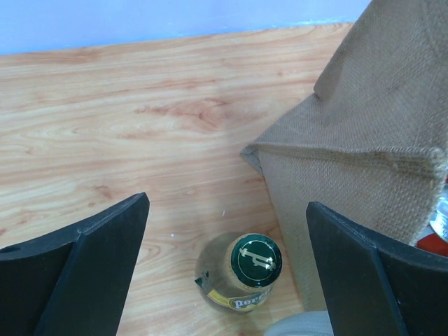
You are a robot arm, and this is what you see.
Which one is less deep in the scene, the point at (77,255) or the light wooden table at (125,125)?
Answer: the point at (77,255)
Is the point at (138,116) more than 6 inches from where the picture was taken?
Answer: yes
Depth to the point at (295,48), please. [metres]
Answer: approximately 0.443 metres
